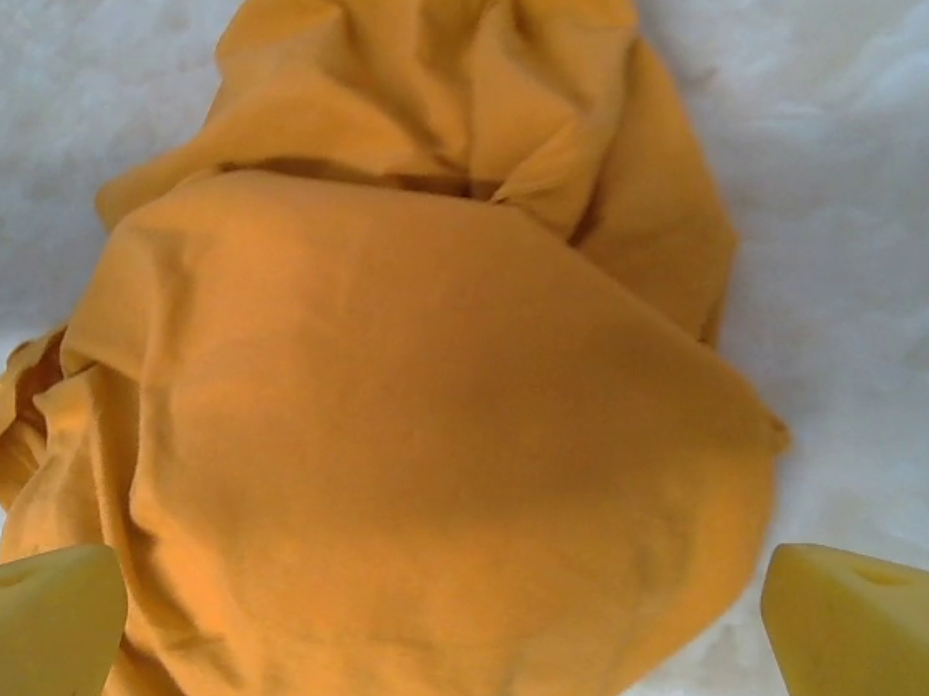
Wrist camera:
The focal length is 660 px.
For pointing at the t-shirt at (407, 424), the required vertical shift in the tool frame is down.
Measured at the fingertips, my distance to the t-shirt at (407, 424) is 7.3 cm.
